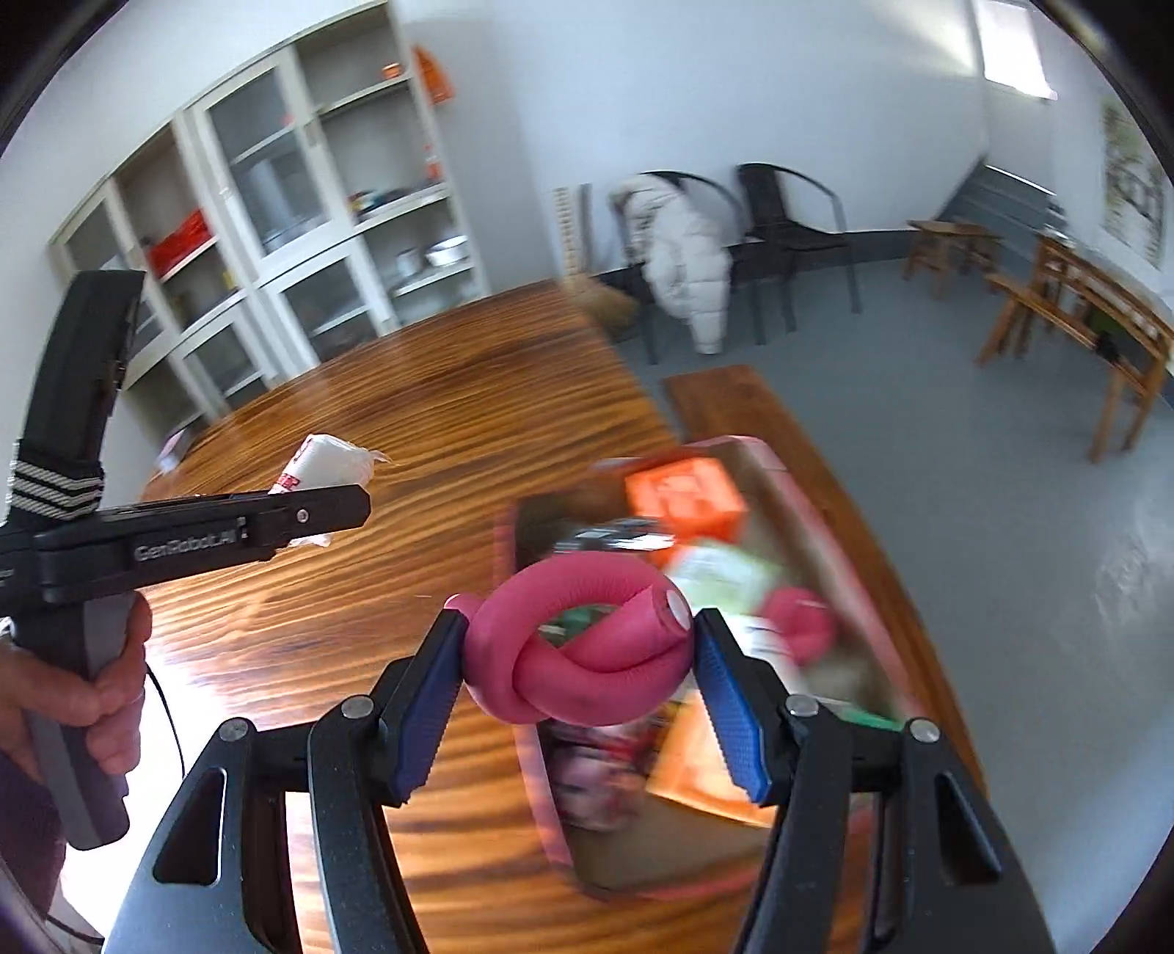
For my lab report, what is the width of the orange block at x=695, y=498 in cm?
7.4 centimeters

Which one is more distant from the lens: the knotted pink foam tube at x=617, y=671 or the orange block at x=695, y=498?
the orange block

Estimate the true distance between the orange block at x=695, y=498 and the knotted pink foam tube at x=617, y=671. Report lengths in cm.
18.6 centimeters

